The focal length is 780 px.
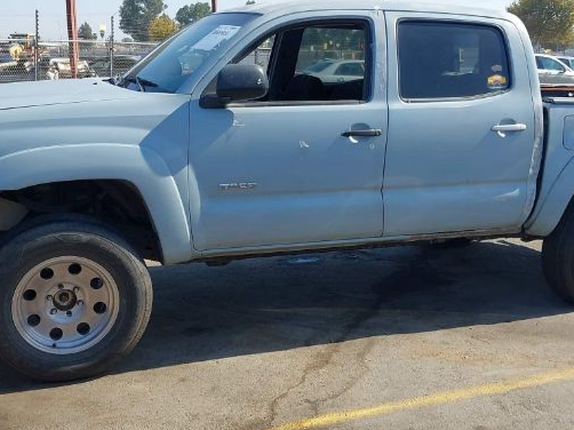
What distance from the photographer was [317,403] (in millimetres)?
4085

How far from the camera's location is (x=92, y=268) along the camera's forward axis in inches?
169

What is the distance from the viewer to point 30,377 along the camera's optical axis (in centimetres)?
426

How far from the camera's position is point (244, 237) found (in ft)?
15.1

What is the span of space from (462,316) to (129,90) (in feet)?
8.99

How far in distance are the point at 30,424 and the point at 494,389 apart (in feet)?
8.03

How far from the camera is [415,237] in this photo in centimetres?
503

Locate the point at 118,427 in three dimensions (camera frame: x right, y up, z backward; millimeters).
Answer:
(-827, -1040, -3826)

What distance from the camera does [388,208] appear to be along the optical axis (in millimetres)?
4860

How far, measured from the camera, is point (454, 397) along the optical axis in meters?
4.17

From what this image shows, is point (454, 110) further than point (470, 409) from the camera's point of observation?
Yes

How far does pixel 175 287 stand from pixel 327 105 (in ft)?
6.99

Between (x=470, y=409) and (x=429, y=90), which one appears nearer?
(x=470, y=409)

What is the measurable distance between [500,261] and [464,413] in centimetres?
318

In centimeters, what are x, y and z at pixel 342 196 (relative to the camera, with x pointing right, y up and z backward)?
(34, 11, -474)

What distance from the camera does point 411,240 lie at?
507 centimetres

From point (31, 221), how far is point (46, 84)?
3.81ft

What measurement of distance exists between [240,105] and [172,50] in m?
0.90

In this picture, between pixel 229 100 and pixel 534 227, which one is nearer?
pixel 229 100

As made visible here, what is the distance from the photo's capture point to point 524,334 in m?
5.13

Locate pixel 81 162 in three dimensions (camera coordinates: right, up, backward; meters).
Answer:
(-1.07, 0.27, -4.11)
